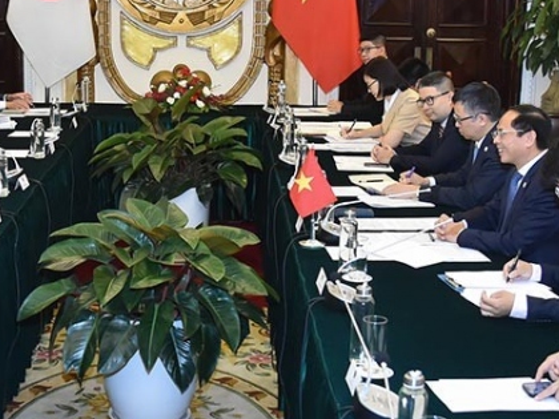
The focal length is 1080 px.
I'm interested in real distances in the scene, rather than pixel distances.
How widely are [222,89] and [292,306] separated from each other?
4.53 meters

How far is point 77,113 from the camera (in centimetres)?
632

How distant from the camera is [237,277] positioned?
331 centimetres

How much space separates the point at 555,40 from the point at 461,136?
2.59 metres

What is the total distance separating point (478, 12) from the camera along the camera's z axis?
802cm

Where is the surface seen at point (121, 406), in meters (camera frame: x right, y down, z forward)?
(-0.56, 0.70, 3.82)

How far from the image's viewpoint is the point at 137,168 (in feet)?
17.9

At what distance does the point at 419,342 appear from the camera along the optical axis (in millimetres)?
2737

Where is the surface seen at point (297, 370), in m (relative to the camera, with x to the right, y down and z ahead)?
(0.05, 0.50, 3.44)

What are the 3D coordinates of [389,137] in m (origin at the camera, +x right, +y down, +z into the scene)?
(0.53, -0.36, 5.43)

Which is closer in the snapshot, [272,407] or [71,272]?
[272,407]

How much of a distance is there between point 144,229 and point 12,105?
3.49 m

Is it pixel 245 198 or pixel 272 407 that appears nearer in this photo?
pixel 272 407

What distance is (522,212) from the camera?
3541 mm

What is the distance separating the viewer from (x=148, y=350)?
3.29 m

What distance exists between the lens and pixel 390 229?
3927mm

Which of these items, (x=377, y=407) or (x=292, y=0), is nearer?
(x=377, y=407)

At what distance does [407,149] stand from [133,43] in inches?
124

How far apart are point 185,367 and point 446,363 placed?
3.89ft

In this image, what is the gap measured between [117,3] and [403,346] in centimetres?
566

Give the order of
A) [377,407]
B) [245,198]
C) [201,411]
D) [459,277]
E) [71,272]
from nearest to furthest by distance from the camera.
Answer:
1. [377,407]
2. [459,277]
3. [201,411]
4. [71,272]
5. [245,198]

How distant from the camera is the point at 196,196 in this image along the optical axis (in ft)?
18.8

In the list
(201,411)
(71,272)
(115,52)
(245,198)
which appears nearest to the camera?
(201,411)
